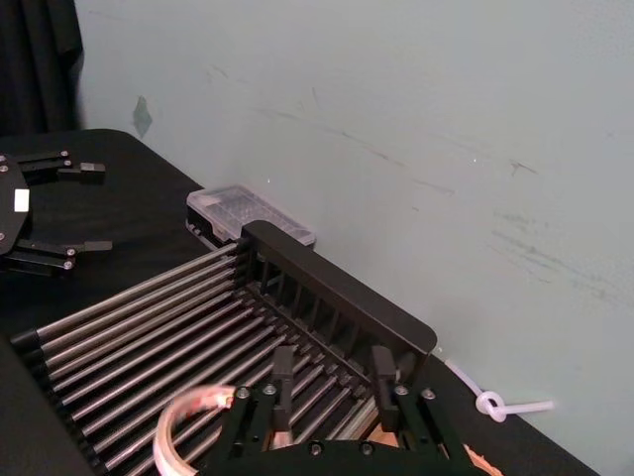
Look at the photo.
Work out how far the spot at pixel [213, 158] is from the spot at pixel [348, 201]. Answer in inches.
around 10.2 inches
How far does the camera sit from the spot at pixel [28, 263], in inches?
around 11.8 inches
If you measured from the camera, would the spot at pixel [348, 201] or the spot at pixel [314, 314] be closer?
the spot at pixel [314, 314]
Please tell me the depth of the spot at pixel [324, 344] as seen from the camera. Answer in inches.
around 14.9 inches
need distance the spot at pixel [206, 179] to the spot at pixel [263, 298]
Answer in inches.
around 11.3 inches
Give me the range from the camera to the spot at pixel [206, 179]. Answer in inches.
around 24.5 inches
